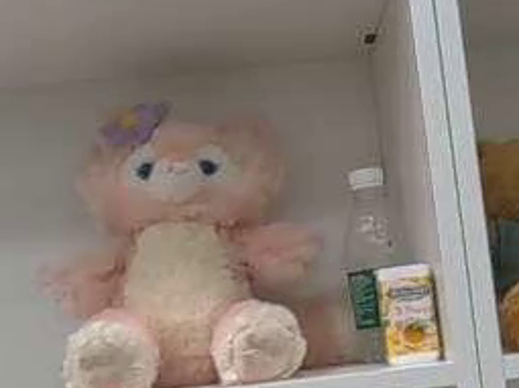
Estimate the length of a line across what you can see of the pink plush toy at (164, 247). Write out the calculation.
Physical size ≈ 19.8 cm
Opposite edges: (85, 257), (306, 230)
Apparent size = √((306 - 85)² + (257 - 230)²) = 223 px
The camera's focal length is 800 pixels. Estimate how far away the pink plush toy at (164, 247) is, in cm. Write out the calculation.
Depth = focal length × physical size / apparent size = 800 × 19.8 / 223 = 71.0 cm
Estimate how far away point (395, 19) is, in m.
0.691
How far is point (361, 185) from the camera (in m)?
0.737
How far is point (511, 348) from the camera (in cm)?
64.9
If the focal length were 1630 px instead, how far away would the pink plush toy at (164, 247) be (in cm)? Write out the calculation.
Depth = focal length × physical size / apparent size = 1630 × 19.8 / 223 = 144.7 cm
